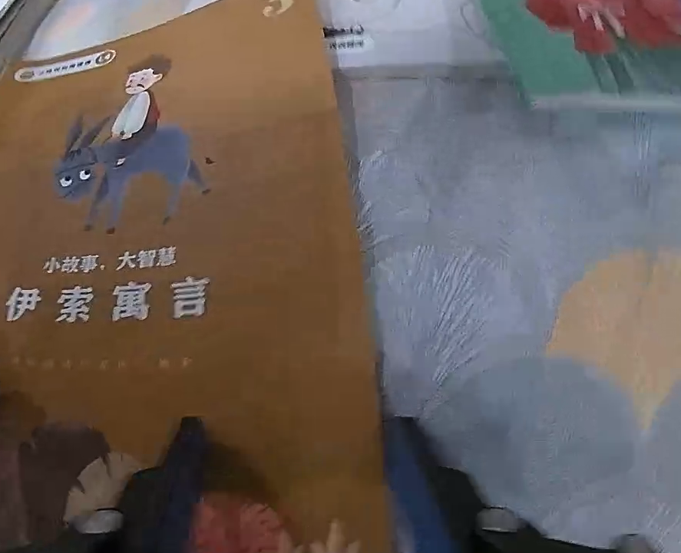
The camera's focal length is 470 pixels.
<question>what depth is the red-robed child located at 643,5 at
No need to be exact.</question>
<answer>From the lens, the red-robed child located at 643,5 is about 12 centimeters away.</answer>
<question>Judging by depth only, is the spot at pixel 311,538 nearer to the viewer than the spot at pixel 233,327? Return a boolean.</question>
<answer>true</answer>
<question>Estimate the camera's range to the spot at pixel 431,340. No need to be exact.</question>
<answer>Along the camera's viewing axis, the spot at pixel 431,340 is 12 centimeters out.</answer>
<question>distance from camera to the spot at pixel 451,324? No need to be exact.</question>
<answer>The distance between the lens and the spot at pixel 451,324 is 12 centimeters.</answer>
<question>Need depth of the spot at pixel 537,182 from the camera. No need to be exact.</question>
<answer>The depth of the spot at pixel 537,182 is 12 centimeters.</answer>
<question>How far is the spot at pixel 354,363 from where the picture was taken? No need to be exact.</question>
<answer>Along the camera's viewing axis, the spot at pixel 354,363 is 12 centimeters out.</answer>
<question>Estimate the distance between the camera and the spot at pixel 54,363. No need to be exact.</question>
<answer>The spot at pixel 54,363 has a depth from the camera of 13 centimeters.</answer>
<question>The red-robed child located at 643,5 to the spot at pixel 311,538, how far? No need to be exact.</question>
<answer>The spot at pixel 311,538 lies at a distance from the red-robed child located at 643,5 of about 19 centimeters.</answer>
